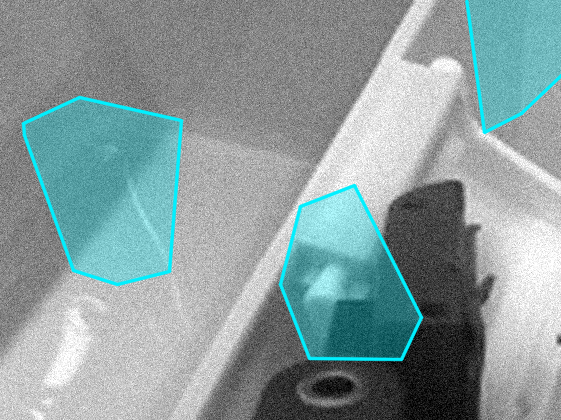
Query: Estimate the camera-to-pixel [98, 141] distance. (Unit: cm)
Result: 30.6
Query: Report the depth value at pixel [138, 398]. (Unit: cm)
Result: 23.9
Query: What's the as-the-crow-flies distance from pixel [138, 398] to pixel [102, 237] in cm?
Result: 6.0
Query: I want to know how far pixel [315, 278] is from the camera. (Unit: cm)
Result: 9.1
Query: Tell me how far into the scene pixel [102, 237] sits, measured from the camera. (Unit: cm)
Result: 28.0
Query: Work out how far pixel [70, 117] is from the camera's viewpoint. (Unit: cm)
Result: 29.6
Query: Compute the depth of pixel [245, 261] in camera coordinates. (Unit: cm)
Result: 26.3
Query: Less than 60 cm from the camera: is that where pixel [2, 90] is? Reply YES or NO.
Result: YES
